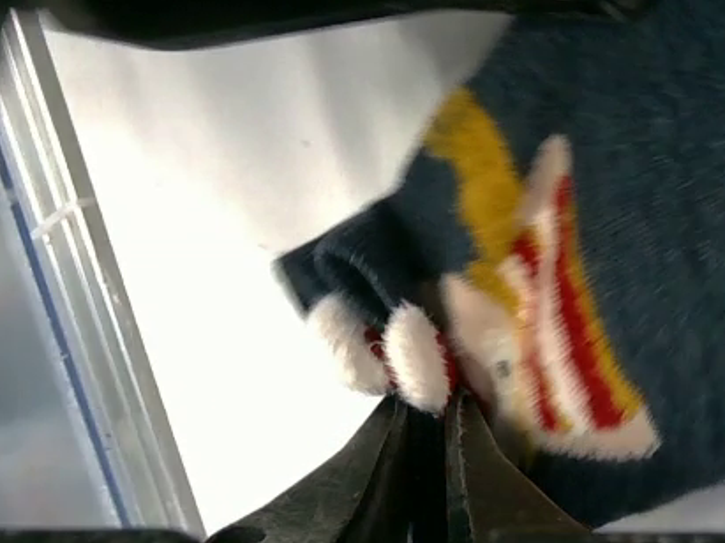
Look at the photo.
When point (381, 286) and point (692, 138) are compared by distance to the camera, the closer is point (692, 138).
The image puts point (371, 529) at a depth of 0.078 m.
The camera is separated from point (463, 258) by 0.126 m.
Weighing point (364, 453) against point (385, 184) for camera distance, the nearer is point (364, 453).
By my estimate, point (667, 258) is 0.094 m from the camera.
